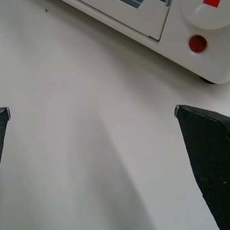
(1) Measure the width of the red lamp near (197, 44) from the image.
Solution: 1.2 cm
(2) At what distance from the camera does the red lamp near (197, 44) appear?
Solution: 16.4 cm
